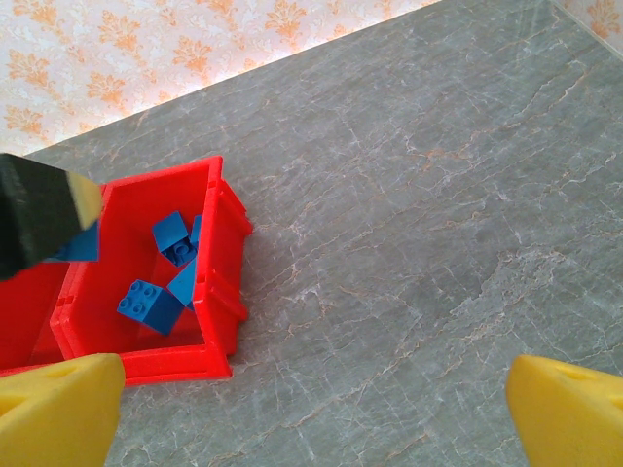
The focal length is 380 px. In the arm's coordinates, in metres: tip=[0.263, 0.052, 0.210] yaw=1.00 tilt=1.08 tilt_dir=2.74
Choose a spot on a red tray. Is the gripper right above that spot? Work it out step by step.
Red tray: pixel (74, 297)
Going straight down, the gripper lands at: (406, 445)
Gap right in the image ≈ -0.231 m
Gap up in the image ≈ 0.099 m
Image right, in the arm's axes = (cos(yaw), sin(yaw)) = (cos(1.00), sin(1.00)) = (0.540, 0.841)
Image up, in the arm's axes = (-sin(yaw), cos(yaw)) = (-0.841, 0.540)
Move = gap right × image right + gap up × image up = -0.231 × (0.540, 0.841) + 0.099 × (-0.841, 0.540) = (-0.208, -0.141) m
Target = tip + move = (0.263, 0.052) + (-0.208, -0.141) = (0.055, -0.089) m
Length of the move = √((-0.208)² + (-0.141)²) = 0.251 m
Lined up (within 0.02 m)? 0.251 ≥ 0.02, so no
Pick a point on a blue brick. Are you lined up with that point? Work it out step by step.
Blue brick: pixel (148, 304)
Going straight down, the gripper lands at: (406, 445)
Gap right in the image ≈ -0.195 m
Gap up in the image ≈ 0.105 m
Image right, in the arm's axes = (cos(yaw), sin(yaw)) = (cos(1.00), sin(1.00)) = (0.540, 0.841)
Image up, in the arm's axes = (-sin(yaw), cos(yaw)) = (-0.841, 0.540)
Move = gap right × image right + gap up × image up = -0.195 × (0.540, 0.841) + 0.105 × (-0.841, 0.540) = (-0.194, -0.107) m
Target = tip + move = (0.263, 0.052) + (-0.194, -0.107) = (0.069, -0.055) m
Length of the move = √((-0.194)² + (-0.107)²) = 0.222 m
Lined up (within 0.02 m)? 0.222 ≥ 0.02, so no
